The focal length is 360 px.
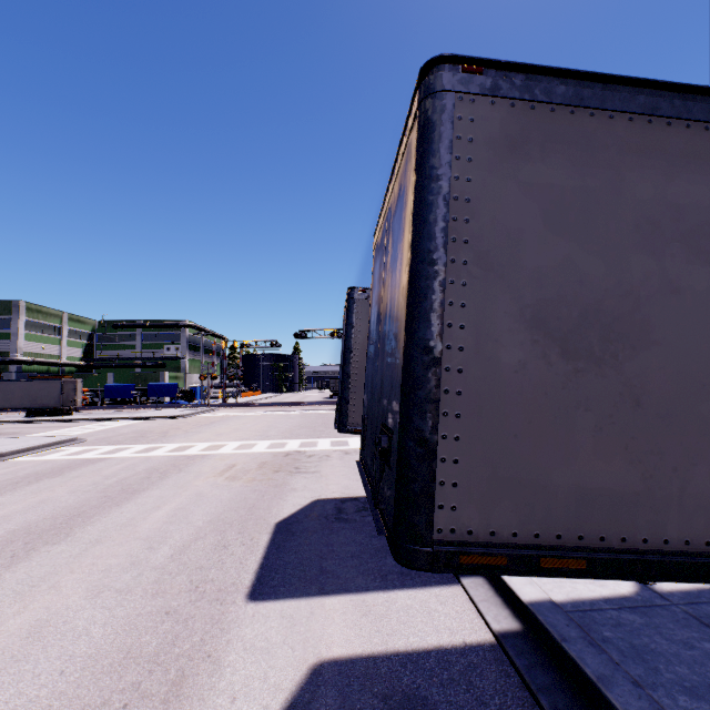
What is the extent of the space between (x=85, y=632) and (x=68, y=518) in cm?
471

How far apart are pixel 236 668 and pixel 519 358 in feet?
13.0

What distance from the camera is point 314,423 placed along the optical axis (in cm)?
2472

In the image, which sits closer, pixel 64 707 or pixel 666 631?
pixel 64 707

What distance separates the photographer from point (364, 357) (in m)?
6.91

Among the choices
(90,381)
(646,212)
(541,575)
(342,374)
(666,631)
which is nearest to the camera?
(541,575)

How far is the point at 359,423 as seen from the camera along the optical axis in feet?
22.3

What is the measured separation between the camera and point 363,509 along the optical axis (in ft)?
25.2

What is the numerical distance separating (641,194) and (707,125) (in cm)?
63

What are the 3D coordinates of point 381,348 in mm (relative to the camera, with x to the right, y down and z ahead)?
(227, -53, 3098)

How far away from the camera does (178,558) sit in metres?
5.68

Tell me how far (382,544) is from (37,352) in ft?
216

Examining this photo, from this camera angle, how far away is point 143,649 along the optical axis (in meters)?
3.73

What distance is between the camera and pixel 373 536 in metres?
6.34

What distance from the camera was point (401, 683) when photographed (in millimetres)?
3229

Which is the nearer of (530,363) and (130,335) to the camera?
(530,363)

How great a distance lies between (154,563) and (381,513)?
5.06 metres

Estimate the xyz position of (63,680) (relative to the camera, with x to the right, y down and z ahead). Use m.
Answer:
(-2.75, 3.07, 3.35)

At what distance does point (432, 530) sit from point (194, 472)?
1142 centimetres

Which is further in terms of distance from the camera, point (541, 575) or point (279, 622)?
point (279, 622)

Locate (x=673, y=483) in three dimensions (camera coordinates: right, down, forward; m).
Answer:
(1.75, 0.70, 1.94)

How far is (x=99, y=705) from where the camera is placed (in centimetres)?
308

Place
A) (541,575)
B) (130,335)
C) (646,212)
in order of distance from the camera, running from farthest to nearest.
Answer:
(130,335)
(646,212)
(541,575)
